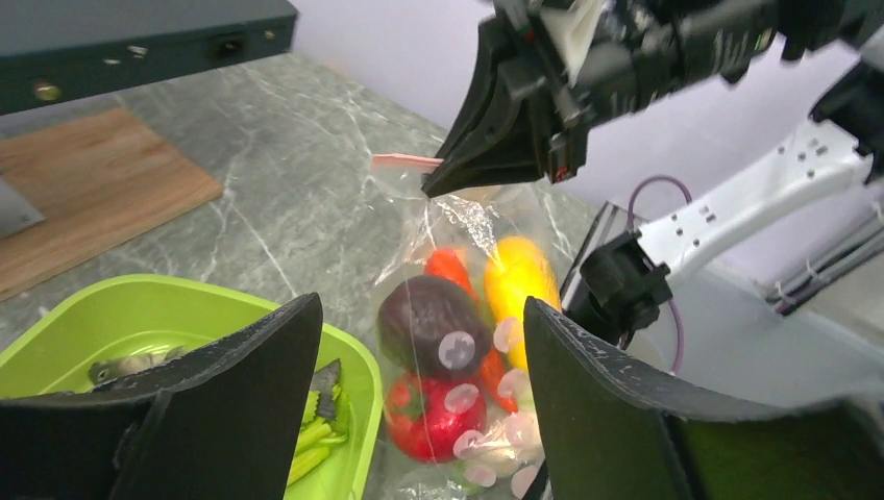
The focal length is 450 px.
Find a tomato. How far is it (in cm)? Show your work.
Pixel: (434, 408)
Endpoints: (384, 413), (484, 425)
Size in pixels = sqrt((484 - 384)^2 + (425 - 413)^2) = 101 px
Physical size ≈ 7.9 cm
Distance = focal length * physical size / size in pixels = 450 * 7.9 / 101 = 35.2 cm
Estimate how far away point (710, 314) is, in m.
0.64
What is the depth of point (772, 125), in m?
0.58
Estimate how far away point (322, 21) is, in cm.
82.0
